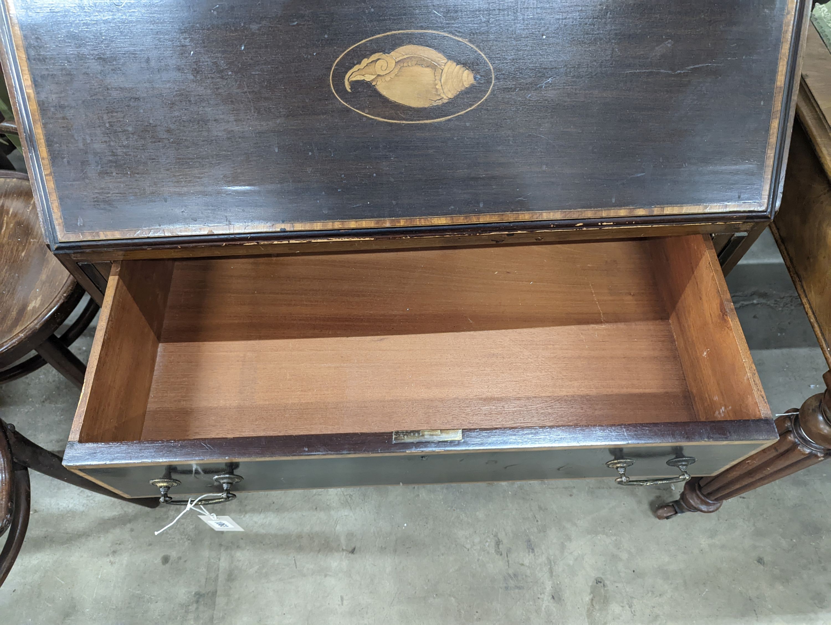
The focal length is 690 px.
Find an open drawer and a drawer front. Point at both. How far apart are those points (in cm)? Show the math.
Open drawer: pixel (418, 369), depth ≈ 80.3 cm
Drawer front: pixel (413, 461), depth ≈ 65.7 cm
Gap across the image ≈ 7.5 cm
Depth gap = 80.3 - 65.7 = 14.6 cm
Total distance = sqrt(gap across the image^2 + depth gap^2) = sqrt(7.5^2 + 14.6^2) = 16.4 cm
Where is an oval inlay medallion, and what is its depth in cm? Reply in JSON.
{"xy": [412, 77], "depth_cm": 64.8}
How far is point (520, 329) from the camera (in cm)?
83.4
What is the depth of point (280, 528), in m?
0.992
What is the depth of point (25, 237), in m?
0.864
